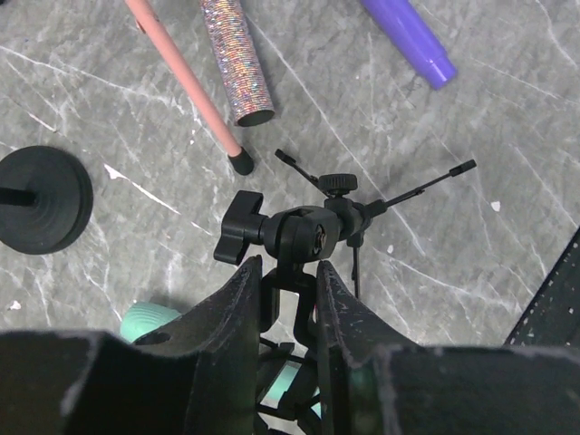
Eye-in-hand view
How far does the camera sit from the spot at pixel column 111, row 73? 426 millimeters
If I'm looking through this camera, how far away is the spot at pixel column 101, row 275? 416 millimeters
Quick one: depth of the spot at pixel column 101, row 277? 416 millimeters
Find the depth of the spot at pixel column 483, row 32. 368 millimeters
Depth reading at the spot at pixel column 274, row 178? 392 millimeters
